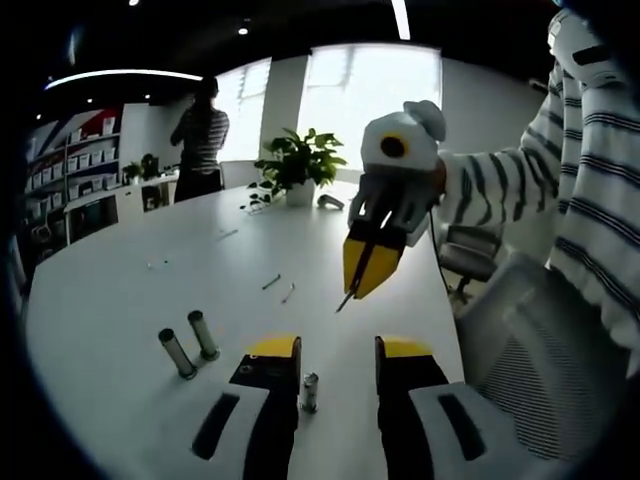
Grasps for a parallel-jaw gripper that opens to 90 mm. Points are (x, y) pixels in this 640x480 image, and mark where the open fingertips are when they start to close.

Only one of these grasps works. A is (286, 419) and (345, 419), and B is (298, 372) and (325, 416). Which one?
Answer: B

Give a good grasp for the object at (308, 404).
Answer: [[290, 405], [328, 383]]

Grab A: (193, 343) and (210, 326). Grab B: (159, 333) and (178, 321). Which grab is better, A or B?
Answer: A

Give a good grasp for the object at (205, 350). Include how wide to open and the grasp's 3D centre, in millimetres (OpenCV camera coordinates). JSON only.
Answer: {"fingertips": [[187, 340], [218, 330]], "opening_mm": 41, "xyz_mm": [-148, 102, 190]}

